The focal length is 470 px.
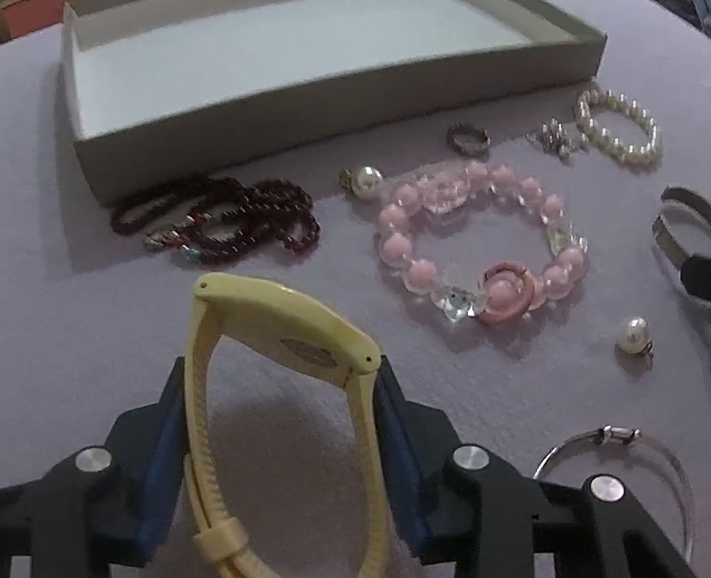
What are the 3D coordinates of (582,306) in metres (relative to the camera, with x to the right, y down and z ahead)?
(0.087, 0.008, 0.165)

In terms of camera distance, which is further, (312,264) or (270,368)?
(312,264)

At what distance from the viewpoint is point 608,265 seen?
179 millimetres

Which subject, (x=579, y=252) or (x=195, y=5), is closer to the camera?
(x=579, y=252)

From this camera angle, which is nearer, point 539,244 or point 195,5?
point 539,244

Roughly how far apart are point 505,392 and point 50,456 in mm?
141

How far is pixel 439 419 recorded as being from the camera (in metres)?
0.092

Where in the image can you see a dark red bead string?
(222, 220)

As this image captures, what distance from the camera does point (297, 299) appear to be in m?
0.106

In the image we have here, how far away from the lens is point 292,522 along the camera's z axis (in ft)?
0.376

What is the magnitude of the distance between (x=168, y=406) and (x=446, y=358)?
0.293 feet

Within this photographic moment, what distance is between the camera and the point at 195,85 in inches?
9.20

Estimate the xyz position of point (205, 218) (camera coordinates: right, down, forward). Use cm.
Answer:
(-5.6, -2.6, 17.0)

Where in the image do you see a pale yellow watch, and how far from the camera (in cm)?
[286,446], 12.7 cm

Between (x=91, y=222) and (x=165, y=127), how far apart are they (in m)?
0.051

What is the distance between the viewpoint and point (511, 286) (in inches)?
6.16

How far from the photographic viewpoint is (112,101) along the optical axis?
22.0 centimetres

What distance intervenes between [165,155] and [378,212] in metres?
0.088

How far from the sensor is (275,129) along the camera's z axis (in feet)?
0.619
